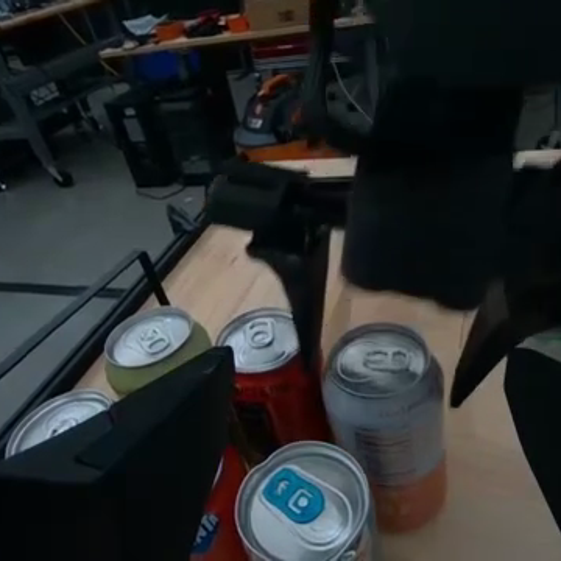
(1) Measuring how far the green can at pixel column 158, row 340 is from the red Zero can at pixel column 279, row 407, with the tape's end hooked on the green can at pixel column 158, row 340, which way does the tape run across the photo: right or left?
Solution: right
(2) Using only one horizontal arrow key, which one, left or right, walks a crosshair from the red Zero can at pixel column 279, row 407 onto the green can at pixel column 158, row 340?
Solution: left
